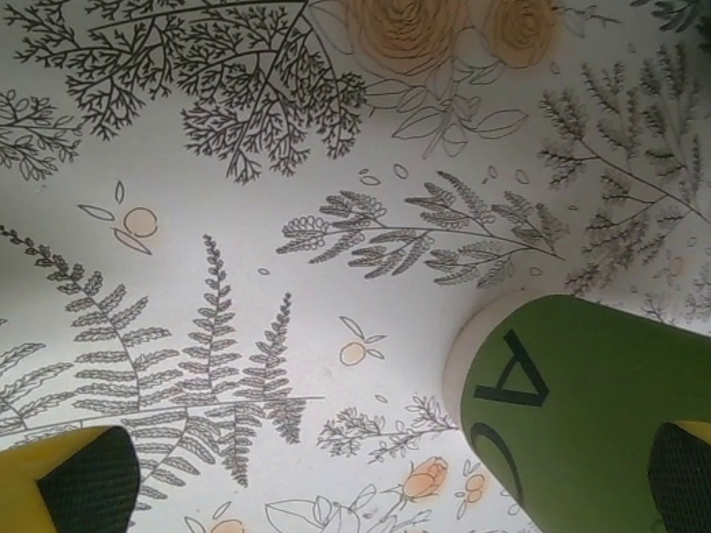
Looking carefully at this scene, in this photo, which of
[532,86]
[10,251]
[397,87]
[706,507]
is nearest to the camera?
[706,507]

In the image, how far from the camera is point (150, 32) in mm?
120

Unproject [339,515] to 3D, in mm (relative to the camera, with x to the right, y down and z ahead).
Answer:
(-5, 86, 184)

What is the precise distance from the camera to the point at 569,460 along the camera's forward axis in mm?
130

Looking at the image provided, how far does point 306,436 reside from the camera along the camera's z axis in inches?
6.66

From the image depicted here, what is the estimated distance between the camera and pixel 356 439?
178 mm

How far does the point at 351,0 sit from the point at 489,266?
0.096 meters

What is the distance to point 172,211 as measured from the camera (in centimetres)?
13.3

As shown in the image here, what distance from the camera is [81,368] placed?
0.134 metres

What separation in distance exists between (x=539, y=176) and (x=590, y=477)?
10.0 centimetres

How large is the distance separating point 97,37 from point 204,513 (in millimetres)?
131

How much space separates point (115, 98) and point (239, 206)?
0.123ft

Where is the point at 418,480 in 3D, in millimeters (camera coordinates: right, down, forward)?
(23, 79, 197)

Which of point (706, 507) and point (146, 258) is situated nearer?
point (706, 507)

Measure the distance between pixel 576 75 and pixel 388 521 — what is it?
0.172 metres

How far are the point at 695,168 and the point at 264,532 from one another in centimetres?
22.1

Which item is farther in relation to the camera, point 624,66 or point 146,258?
point 624,66

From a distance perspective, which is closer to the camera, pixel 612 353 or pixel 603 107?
pixel 612 353

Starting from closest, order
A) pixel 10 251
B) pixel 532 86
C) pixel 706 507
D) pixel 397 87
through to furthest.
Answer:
pixel 706 507 → pixel 10 251 → pixel 397 87 → pixel 532 86

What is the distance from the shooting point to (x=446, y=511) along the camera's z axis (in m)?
0.208

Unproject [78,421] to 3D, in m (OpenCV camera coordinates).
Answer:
(-0.070, 0.039, 0.137)

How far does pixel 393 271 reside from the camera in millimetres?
166

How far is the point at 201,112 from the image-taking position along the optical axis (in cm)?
12.9
